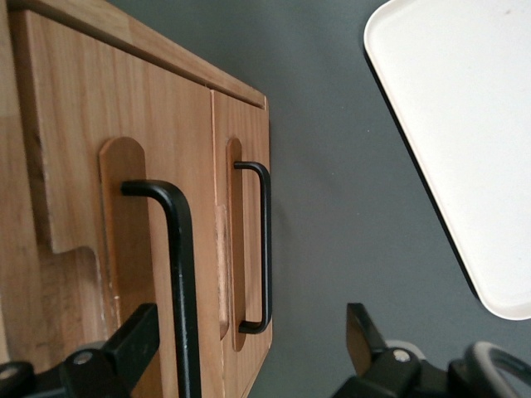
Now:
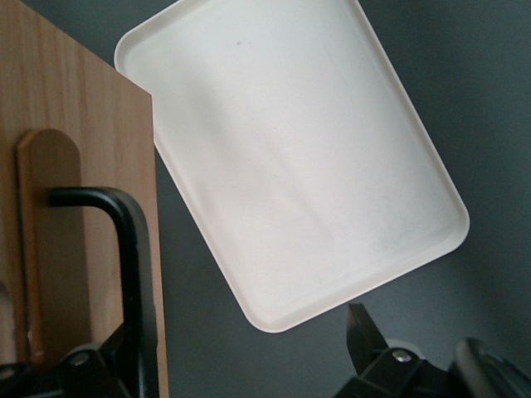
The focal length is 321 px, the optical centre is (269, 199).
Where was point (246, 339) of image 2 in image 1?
[469, 321]
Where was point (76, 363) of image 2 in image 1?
on the gripper
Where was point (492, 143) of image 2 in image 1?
out of view
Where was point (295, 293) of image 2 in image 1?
out of view
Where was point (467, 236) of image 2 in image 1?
out of view
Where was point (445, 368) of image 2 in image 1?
on the gripper
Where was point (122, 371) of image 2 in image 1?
on the gripper
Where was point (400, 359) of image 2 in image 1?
on the gripper
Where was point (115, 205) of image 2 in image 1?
moved
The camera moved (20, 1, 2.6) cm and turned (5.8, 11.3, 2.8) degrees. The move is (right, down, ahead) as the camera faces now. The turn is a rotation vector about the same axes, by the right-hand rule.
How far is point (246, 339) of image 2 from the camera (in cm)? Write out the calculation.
In image 1: (469, 321)
Lens distortion: small
Corrected for the turn = (469, 321) rotated by (-5.8, -11.3, -2.8) degrees = (402, 338)
Shift in x = 402 - 246 = 156 px
Pixels from centre = 402 - 269 = 133 px
Depth = (focal length * move right - pixels from centre * move ahead) / shift = (321 * 20 - 133 * 2.6) / 156 = (6420 - 345.8) / 156 = 6074.2 / 156 = 38.9 cm
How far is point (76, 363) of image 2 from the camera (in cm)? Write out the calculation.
In image 1: it moves with the camera, so can't triangulate
Depth: about 9.3 cm
